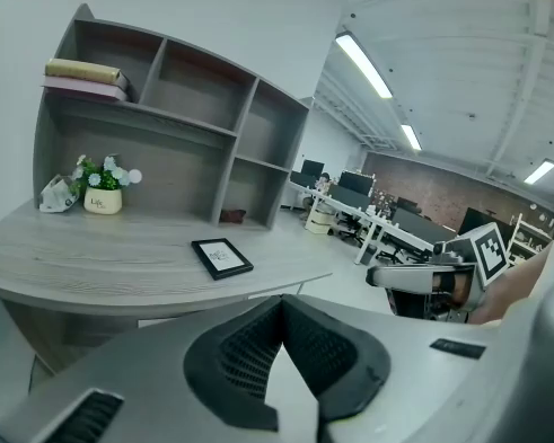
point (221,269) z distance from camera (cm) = 39.6
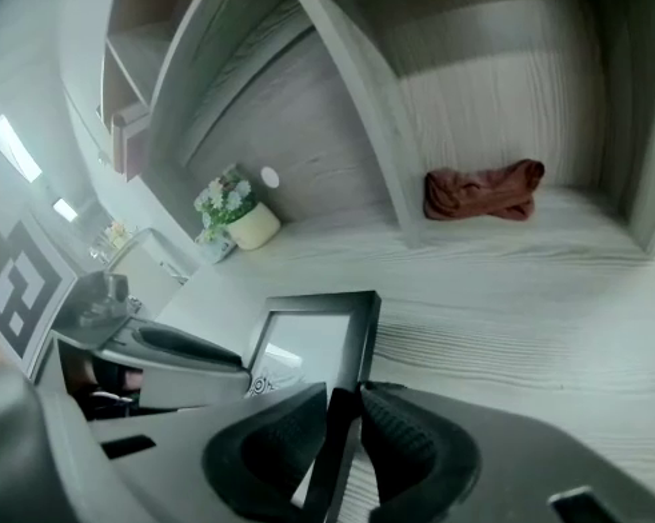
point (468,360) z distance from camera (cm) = 10.4
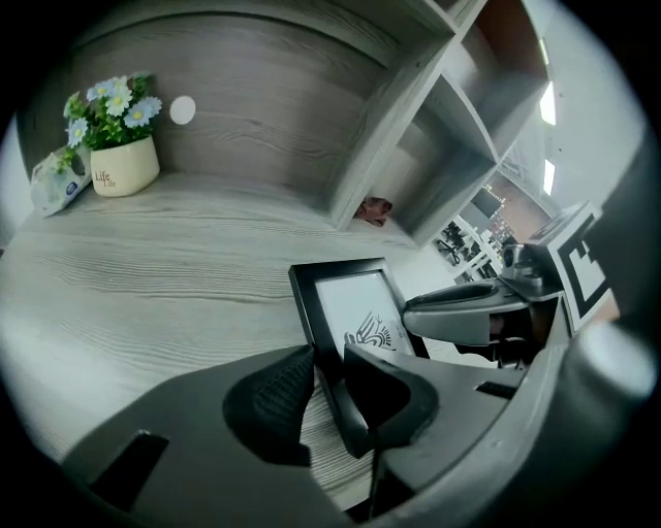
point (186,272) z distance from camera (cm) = 11.9
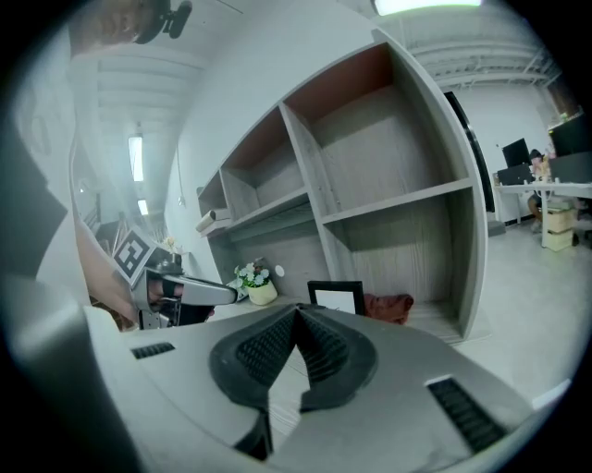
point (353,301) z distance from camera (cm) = 22.9
